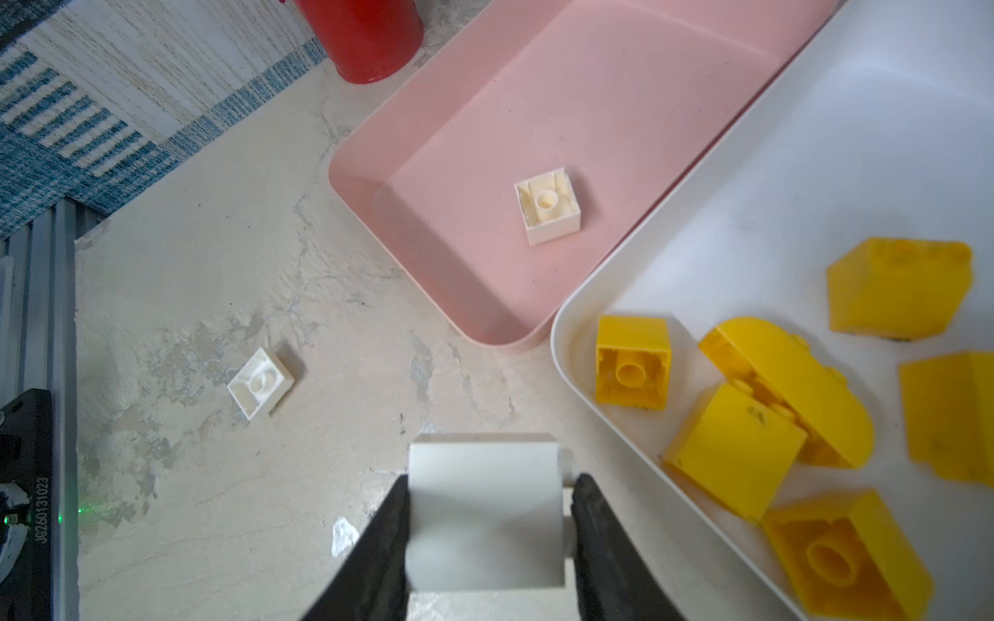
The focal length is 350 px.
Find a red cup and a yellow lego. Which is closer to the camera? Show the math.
Red cup: at (370, 33), depth ≈ 28.8 cm
Yellow lego: at (899, 283), depth ≈ 14.2 cm
Comparison: 14.2 < 28.8
Answer: yellow lego
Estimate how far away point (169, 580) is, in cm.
20.7
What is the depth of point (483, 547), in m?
0.083
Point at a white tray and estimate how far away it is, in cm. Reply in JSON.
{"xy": [857, 153], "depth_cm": 19.2}
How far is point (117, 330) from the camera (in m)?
0.290
